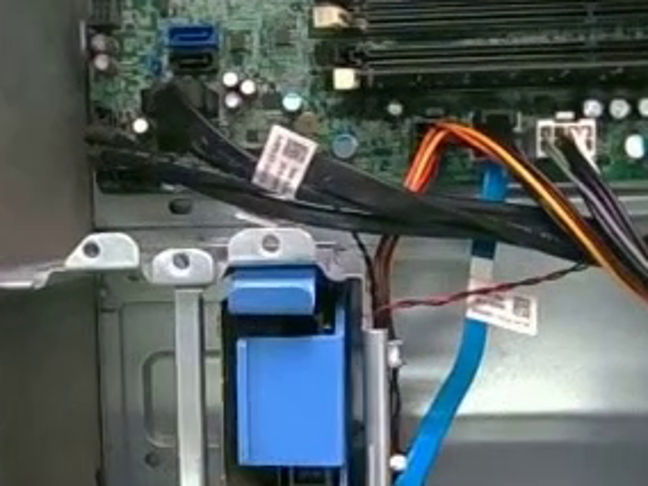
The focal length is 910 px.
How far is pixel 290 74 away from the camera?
0.317m

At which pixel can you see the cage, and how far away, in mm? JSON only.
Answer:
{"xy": [124, 254], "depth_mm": 179}

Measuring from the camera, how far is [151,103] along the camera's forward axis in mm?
283

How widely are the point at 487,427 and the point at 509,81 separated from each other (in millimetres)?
127

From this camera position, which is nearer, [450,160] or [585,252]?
[585,252]

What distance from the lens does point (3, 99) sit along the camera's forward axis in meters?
0.229

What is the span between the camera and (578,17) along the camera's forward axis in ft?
1.007

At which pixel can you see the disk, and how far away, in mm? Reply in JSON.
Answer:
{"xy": [288, 395], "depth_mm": 180}

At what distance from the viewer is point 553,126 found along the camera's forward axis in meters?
0.293

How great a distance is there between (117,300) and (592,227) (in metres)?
0.171

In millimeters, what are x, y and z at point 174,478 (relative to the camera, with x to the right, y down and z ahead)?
(-57, 89, 338)

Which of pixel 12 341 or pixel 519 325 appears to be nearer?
pixel 12 341

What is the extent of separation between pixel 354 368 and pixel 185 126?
0.351 ft

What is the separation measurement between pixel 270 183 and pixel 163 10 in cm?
9.9

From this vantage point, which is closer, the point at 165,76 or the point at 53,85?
the point at 53,85

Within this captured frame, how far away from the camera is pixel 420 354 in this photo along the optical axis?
0.338 meters

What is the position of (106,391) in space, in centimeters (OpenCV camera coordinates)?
(-8.2, 5.6, 33.7)

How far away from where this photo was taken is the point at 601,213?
0.869 ft

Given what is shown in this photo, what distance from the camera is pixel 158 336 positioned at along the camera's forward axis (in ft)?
1.103
